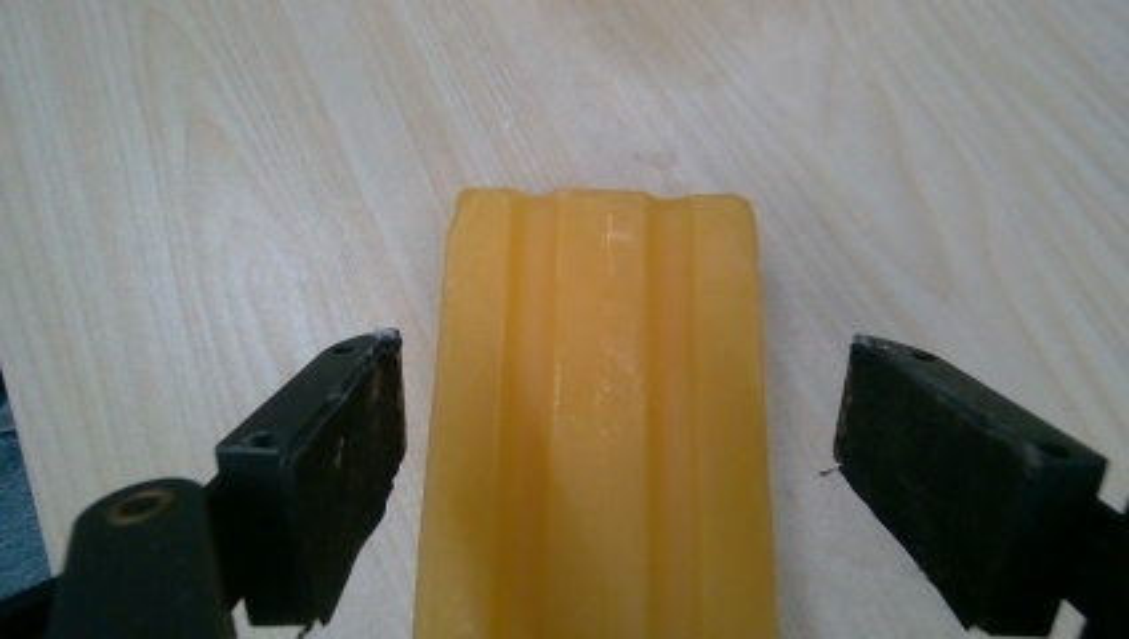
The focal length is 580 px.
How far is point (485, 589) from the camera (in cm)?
11.4
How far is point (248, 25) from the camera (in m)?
0.181
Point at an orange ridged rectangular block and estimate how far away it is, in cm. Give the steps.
Position in the image: (605, 429)
Edges: (432, 414), (765, 414)
Apparent span = 765 - 432 = 333 px
Real span ≈ 7.0 cm
Distance = focal length · real span / apparent span = 580 · 7.0 / 333 = 12.2 cm
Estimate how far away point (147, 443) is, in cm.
15.2
